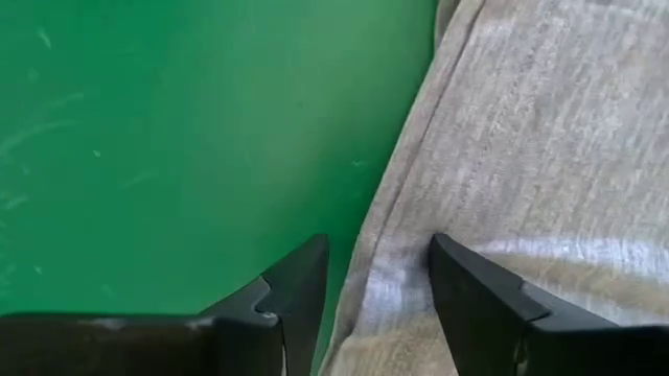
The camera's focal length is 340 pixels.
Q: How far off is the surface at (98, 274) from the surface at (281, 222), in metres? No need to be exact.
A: Roughly 0.07 metres.
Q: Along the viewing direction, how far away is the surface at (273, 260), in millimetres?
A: Roughly 118 millimetres.
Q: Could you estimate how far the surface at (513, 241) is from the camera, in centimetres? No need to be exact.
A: Roughly 11 centimetres.
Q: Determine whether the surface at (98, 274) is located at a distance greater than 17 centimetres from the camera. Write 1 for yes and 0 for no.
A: 0
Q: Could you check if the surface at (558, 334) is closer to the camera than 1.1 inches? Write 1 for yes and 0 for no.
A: 0
